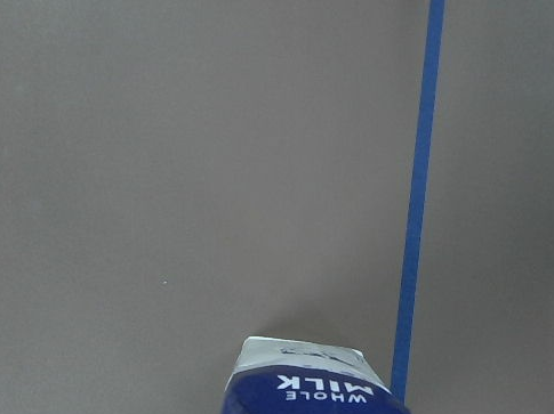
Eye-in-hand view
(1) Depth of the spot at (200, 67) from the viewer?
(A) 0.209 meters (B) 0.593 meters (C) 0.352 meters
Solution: (C)
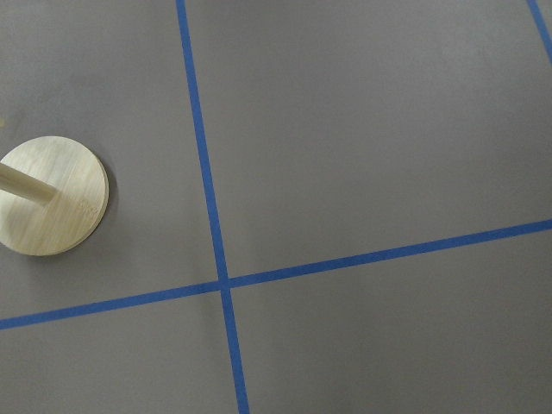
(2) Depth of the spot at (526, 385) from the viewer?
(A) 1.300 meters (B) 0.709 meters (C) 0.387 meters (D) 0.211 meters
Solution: (C)
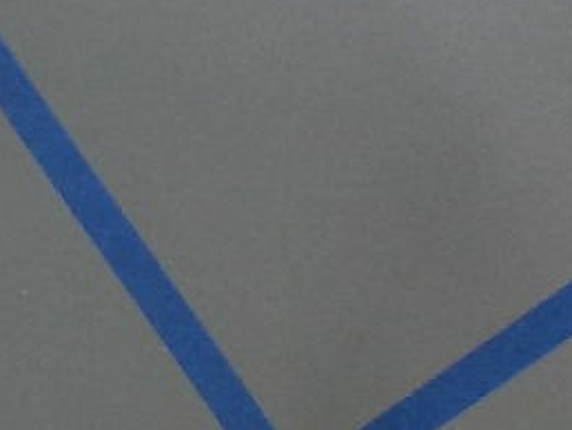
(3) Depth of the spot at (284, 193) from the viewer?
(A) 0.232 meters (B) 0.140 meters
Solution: (A)
